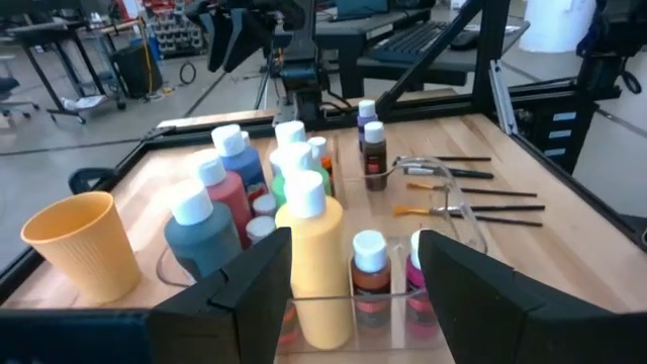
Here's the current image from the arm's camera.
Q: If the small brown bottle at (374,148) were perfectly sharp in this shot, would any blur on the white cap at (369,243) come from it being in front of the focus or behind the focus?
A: in front of the focus
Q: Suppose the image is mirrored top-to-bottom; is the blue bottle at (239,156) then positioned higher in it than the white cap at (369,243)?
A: no
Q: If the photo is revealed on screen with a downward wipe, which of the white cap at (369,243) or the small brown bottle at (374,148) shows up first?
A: the small brown bottle
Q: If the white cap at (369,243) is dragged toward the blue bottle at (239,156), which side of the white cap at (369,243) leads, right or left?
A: left
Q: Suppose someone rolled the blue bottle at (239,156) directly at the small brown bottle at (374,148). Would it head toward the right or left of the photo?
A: right
